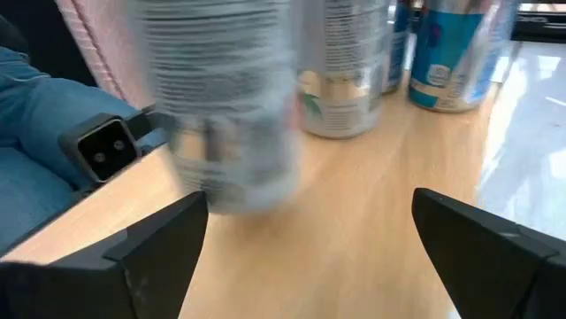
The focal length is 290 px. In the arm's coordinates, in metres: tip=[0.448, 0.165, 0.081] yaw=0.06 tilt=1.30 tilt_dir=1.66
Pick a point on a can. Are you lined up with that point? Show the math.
Can: at (464, 27)
Spot straight below the gripper: (312, 257)
Offset right in the image ≈ 0.091 m
Offset up in the image ≈ 0.090 m
Image right, in the arm's axes = (cos(yaw), sin(yaw)) = (cos(0.06), sin(0.06)) = (0.998, 0.060)
Image up, in the arm's axes = (-sin(yaw), cos(yaw)) = (-0.060, 0.998)
Move = offset right × image right + offset up × image up = 0.091 × (0.998, 0.060) + 0.090 × (-0.060, 0.998) = (0.085, 0.095) m
Target = tip + move = (0.448, 0.165) + (0.085, 0.095) = (0.533, 0.260) m
Distance to move = √(0.085² + 0.095²) = 0.127 m
Lined up (within 0.02 m)? 0.127 ≥ 0.02, so no
